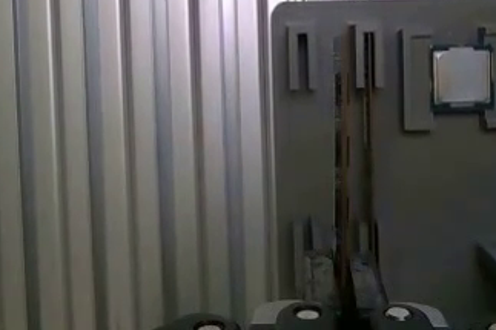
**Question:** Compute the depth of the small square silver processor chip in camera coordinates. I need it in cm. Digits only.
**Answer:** 33.7

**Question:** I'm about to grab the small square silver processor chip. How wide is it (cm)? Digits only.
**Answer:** 3.2

